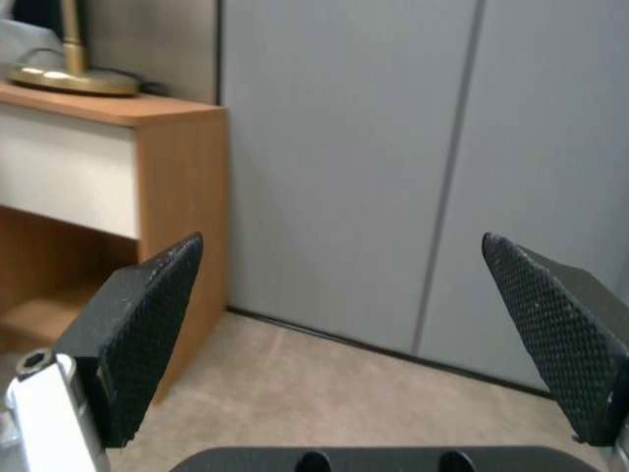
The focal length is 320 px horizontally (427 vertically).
Along the viewing direction, how far away is the spot at (179,105)?
=> 0.699 meters
what's the real distance the spot at (228,252) to the spot at (179,105)
=> 0.321 meters
Find out if the spot at (358,111) is farther than 0.6 meters from the camera
True or false?
=> true
What distance separates the spot at (228,252) from the camera?
=> 0.891 meters
For this image, is the camera closer to the spot at (494,387) or not, when compared with the spot at (449,427)? True or false?
=> false
How far is the spot at (546,424) from me, looking through this camera?
=> 0.767 meters
Based on this photo, what's the distance between the spot at (494,387) and the spot at (546,424)?
=> 0.121 meters
